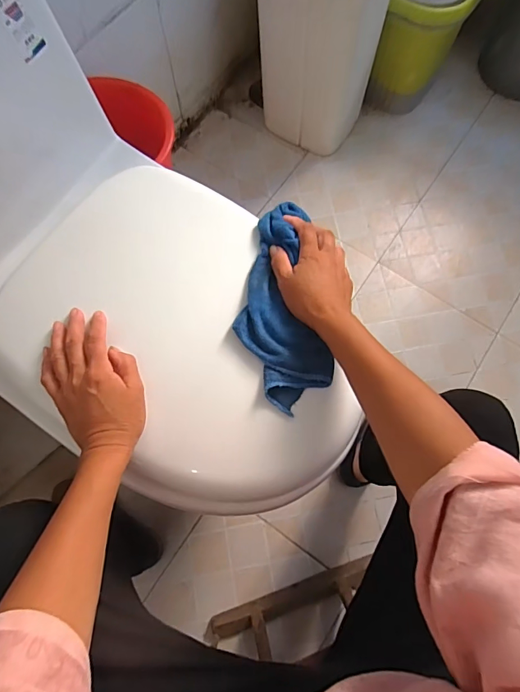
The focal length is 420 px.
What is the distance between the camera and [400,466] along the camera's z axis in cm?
33.0

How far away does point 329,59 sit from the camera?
836 mm

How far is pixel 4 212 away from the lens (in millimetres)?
544

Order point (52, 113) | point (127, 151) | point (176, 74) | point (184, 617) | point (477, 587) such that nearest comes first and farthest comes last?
point (477, 587) < point (52, 113) < point (127, 151) < point (184, 617) < point (176, 74)

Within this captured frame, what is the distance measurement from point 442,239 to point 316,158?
37.4 cm

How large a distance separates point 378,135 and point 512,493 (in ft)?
3.49

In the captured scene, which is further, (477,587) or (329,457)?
(329,457)

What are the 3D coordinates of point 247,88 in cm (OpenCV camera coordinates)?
(-3.2, -69.9, 114.2)

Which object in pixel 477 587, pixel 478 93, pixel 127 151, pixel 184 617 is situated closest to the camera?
pixel 477 587

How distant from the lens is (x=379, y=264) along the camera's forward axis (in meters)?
0.98

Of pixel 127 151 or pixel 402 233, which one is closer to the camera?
pixel 127 151

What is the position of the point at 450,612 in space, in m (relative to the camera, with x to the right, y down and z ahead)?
(0.110, 0.154, 0.246)

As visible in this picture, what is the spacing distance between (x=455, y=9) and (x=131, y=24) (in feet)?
2.14

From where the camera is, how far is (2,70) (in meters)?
0.45

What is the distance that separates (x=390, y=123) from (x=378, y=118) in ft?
0.12

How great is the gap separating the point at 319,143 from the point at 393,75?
226 mm

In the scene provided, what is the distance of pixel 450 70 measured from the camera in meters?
1.14

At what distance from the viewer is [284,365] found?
442 mm

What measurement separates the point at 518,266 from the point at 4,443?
118.3 cm

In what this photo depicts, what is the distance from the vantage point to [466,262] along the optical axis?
0.98 m

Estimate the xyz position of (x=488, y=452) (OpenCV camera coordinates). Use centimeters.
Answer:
(15.4, 7.2, 28.5)

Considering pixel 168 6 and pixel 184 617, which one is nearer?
pixel 184 617

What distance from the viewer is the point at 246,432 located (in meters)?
0.43
